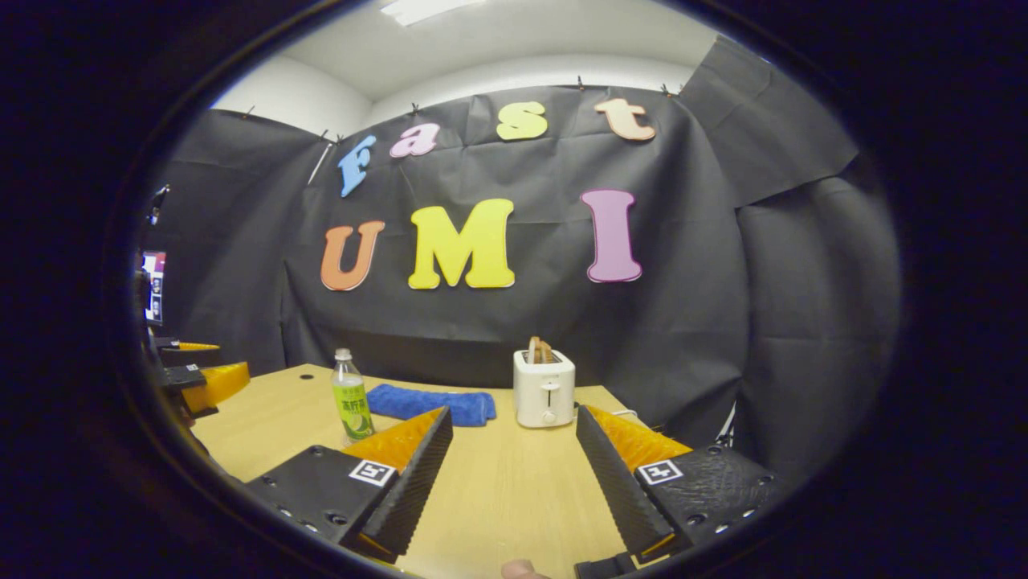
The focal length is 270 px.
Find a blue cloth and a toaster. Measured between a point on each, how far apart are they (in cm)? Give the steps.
Blue cloth: pixel (401, 403), depth ≈ 63.8 cm
Toaster: pixel (544, 380), depth ≈ 49.9 cm
Gap in the image plane ≈ 37.9 cm
Depth gap = 63.8 − 49.9 = 13.9 cm
Straight-line distance = √(gap in the image plane² + depth gap²) = √(37.9² + 13.9²) = 40.4 cm
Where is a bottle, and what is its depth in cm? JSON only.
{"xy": [348, 380], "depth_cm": 37.7}
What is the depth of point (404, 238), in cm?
83.9
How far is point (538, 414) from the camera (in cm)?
50.7
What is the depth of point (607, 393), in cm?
71.3
